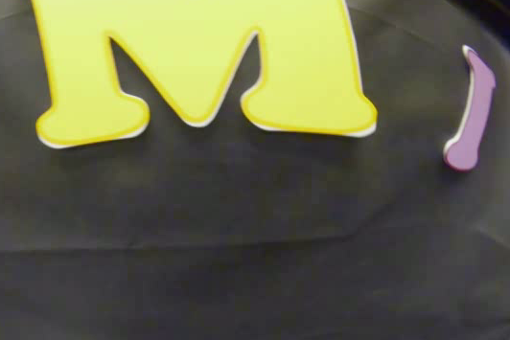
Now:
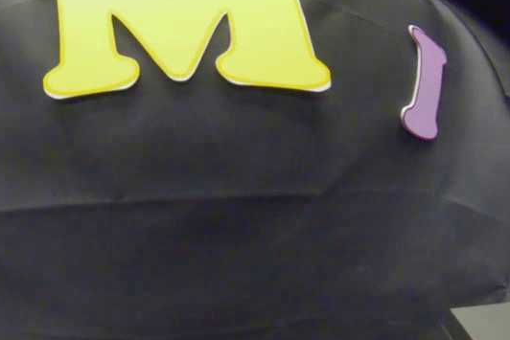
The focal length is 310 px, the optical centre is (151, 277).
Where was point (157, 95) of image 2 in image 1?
[172, 141]
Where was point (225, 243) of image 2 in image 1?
[235, 268]
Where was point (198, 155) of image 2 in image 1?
[213, 197]
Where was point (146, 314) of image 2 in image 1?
[167, 323]
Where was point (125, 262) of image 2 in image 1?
[149, 282]
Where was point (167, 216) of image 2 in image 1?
[185, 247]
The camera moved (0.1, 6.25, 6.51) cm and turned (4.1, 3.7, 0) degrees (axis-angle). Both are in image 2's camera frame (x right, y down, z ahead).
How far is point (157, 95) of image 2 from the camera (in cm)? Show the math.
Same point in image 1: (172, 141)
Lens distortion: too large to triangulate
Depth by eye ≈ 25.1 cm
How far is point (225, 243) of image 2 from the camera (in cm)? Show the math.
Same point in image 1: (235, 268)
Lens distortion: too large to triangulate
Depth by eye ≈ 36.2 cm
